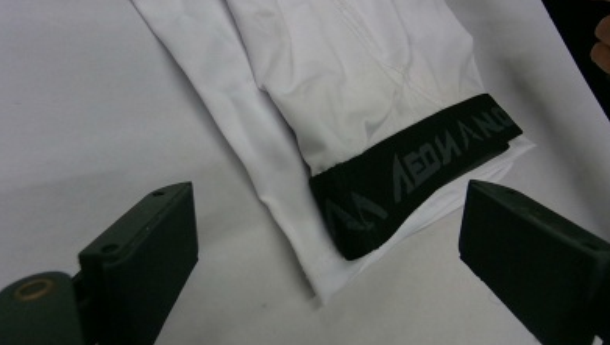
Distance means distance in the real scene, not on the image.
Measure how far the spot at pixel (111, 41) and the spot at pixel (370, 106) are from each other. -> 11 cm
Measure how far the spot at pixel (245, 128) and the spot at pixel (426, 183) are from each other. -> 9 cm
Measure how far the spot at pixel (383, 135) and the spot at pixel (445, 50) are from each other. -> 10 cm
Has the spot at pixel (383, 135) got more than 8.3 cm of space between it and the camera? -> yes
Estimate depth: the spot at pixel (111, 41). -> 13 cm
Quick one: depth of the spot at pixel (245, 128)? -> 14 cm
